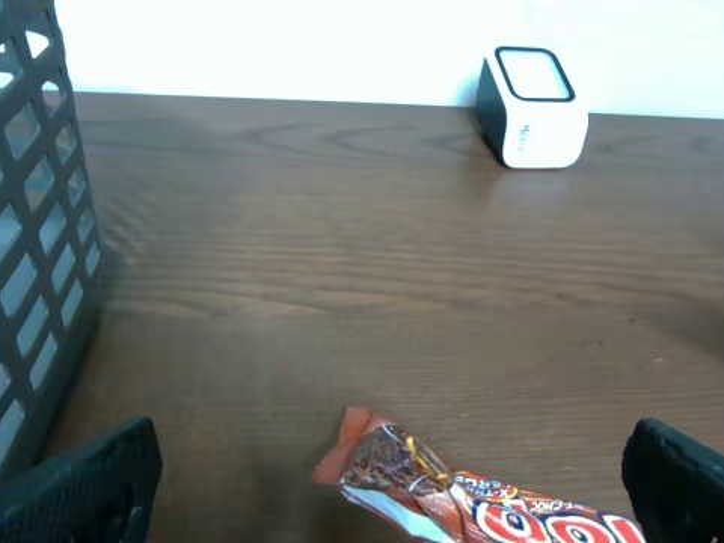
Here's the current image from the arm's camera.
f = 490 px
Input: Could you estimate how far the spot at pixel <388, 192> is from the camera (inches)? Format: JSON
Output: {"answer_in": 17.6}
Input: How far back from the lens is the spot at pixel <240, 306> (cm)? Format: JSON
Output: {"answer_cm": 32.9}
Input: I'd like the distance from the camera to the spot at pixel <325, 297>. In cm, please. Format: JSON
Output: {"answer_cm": 34.0}
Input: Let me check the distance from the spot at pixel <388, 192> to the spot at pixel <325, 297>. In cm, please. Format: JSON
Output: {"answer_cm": 14.8}
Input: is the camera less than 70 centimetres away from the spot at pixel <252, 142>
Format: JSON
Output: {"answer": true}
